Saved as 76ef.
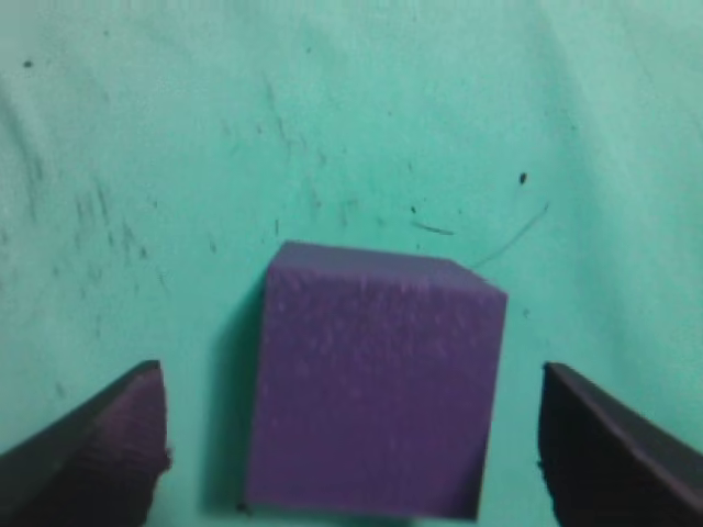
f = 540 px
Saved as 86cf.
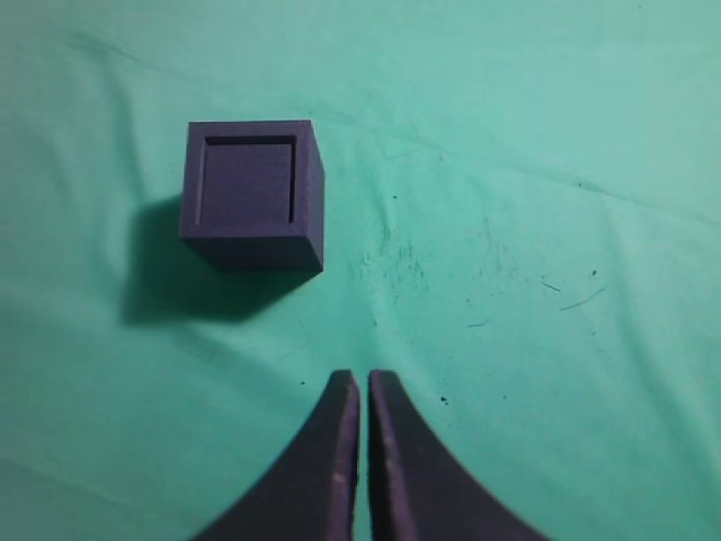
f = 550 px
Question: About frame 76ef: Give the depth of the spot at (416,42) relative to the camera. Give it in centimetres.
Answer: 17.0 centimetres.

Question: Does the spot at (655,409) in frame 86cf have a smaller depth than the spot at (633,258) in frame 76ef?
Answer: Nope.

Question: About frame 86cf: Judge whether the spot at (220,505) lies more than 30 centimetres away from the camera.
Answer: Yep.

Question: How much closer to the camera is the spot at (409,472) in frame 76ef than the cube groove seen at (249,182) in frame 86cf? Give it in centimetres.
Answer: 23.1 centimetres.

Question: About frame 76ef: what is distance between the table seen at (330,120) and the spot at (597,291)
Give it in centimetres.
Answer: 10.5 centimetres.

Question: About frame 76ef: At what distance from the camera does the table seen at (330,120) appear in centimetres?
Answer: 17.0 centimetres.

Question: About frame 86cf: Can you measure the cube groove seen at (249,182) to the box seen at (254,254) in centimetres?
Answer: 5.0 centimetres.

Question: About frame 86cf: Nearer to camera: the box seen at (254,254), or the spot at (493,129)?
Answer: The box seen at (254,254).

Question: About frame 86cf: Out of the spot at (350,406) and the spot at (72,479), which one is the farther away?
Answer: The spot at (72,479).

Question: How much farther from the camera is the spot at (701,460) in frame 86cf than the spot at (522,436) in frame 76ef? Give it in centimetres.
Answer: 17.8 centimetres.

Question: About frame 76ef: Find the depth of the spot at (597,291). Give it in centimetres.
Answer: 18.1 centimetres.

